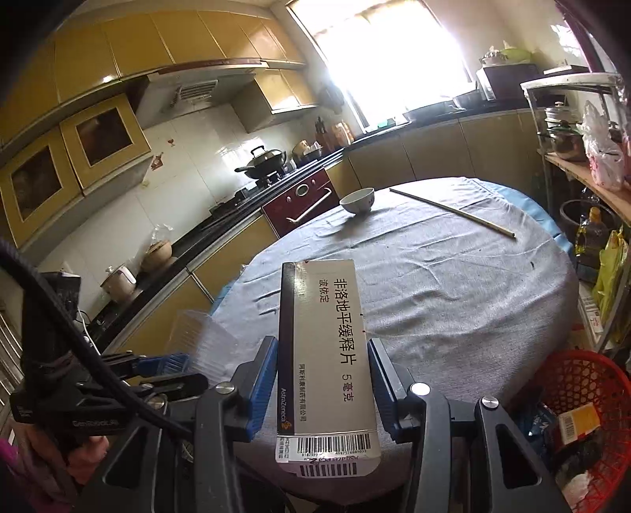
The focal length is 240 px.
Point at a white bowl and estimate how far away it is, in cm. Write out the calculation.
Position in the image: (358, 202)
Edge pixels: (340, 204), (374, 198)
Span in pixels = √((374 − 340)² + (204 − 198)²) = 35 px
True span ≈ 10.3 cm
Distance = focal length × true span / span in pixels = 240 × 10.3 / 35 = 70.6 cm
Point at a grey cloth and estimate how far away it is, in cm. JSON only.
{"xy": [465, 305], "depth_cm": 27.4}
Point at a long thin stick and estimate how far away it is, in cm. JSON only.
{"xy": [503, 230], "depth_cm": 34.0}
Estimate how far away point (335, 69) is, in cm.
161.9
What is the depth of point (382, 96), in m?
1.684
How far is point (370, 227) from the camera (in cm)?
62.0
